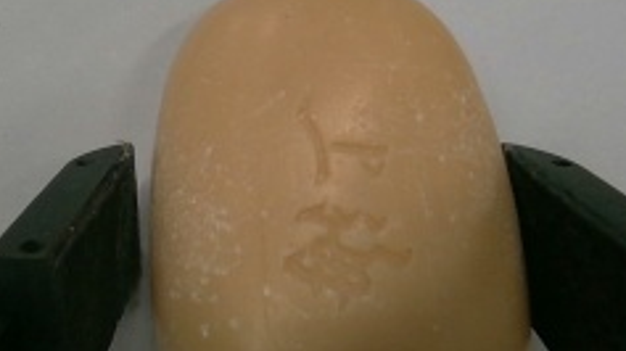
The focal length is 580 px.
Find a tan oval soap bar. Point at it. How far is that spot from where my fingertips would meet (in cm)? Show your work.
Where the fingertips would meet: at (302, 188), depth ≈ 11.4 cm
Tan oval soap bar: at (342, 283), depth ≈ 6.8 cm
Ahead = object depth − fingertip depth = 6.8 − 11.4 = -4.6 cm
Right of the fingertips ≈ 0.1 cm
Down from the fingertips ≈ 0.8 cm
Distance = √(ahead² + right² + down²) = √((-4.6)² + 0.1² + 0.8²) = 4.7 cm
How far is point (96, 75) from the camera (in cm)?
11.9
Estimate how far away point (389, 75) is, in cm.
7.9
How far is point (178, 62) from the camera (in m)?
0.090
